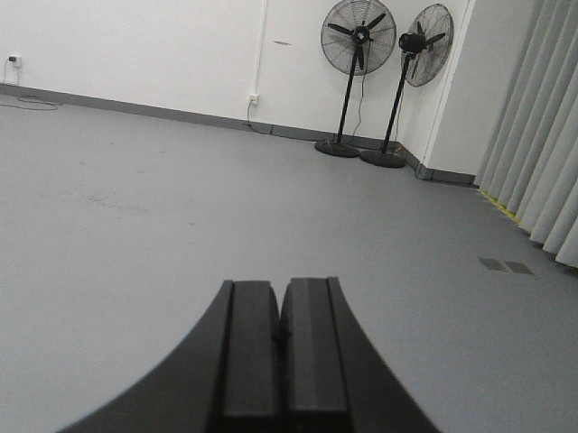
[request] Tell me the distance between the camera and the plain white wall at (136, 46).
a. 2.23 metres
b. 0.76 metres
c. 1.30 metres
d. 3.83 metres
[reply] d
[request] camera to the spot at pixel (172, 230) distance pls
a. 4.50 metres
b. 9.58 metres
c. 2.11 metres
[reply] c
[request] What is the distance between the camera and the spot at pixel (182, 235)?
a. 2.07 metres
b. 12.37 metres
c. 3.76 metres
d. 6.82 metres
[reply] a
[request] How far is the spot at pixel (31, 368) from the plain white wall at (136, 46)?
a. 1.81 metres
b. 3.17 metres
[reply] b
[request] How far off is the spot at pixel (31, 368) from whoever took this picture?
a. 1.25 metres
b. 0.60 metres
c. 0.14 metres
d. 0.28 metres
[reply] a
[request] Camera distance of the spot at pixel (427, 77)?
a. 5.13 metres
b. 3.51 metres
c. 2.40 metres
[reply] b
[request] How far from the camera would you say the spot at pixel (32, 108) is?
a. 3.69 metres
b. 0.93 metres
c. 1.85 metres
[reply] a
